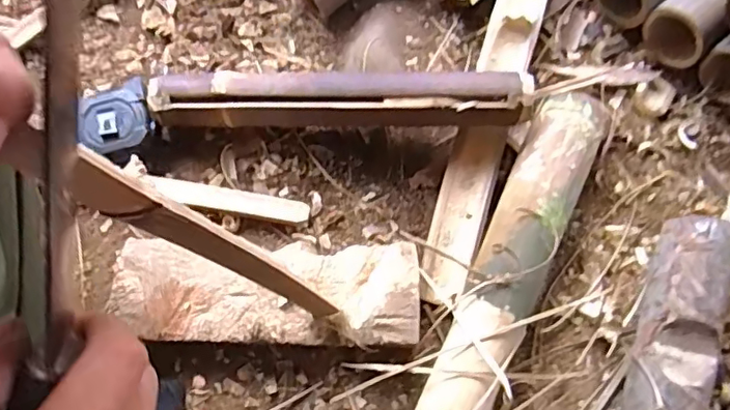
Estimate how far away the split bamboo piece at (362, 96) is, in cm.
61.2
